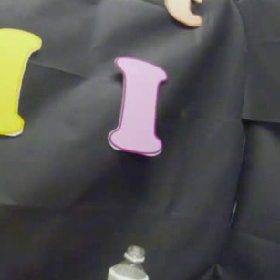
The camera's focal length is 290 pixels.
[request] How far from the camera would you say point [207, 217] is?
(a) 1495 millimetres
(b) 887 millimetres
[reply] b
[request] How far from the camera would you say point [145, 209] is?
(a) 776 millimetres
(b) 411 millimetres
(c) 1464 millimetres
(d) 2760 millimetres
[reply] a
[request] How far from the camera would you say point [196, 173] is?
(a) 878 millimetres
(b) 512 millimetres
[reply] a
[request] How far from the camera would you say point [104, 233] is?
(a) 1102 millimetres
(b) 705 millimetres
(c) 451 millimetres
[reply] b
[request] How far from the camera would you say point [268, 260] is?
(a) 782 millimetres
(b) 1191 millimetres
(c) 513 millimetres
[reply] a
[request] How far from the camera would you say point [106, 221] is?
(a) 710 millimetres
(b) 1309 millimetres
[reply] a
